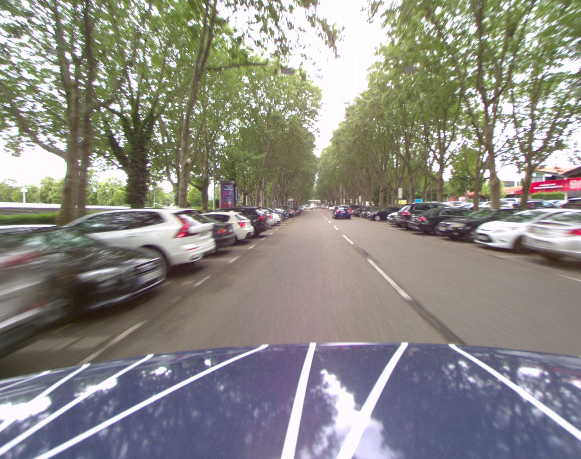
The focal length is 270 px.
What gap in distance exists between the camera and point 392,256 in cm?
831

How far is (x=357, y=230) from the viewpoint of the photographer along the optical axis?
661 inches

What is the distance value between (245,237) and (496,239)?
9.10m

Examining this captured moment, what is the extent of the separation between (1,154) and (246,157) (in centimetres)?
1793

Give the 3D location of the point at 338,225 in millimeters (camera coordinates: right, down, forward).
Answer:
(3854, -385, 21182)

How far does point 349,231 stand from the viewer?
52.4 ft

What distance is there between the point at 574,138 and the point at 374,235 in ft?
89.0

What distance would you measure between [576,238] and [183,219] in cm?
903

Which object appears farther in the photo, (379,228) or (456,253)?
(379,228)

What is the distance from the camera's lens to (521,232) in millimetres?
7904

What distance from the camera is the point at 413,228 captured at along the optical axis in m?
13.5

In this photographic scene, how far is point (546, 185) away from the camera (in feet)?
141

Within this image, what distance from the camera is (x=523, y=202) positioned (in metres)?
21.0

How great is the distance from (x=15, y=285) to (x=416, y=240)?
12.4 meters

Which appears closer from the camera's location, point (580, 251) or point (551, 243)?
point (580, 251)

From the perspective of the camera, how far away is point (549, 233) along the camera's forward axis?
236 inches

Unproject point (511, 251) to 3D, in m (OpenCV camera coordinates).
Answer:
(6.92, 0.70, 7.98)

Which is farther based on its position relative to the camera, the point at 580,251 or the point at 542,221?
the point at 542,221

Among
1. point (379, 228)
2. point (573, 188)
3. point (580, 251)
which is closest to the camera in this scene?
point (580, 251)

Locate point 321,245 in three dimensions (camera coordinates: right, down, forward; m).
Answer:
(1.30, 0.64, 11.08)

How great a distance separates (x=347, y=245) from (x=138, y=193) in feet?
64.2

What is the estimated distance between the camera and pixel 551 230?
602 cm

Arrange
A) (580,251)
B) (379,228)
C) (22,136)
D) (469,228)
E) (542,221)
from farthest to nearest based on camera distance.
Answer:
(22,136) → (379,228) → (469,228) → (542,221) → (580,251)
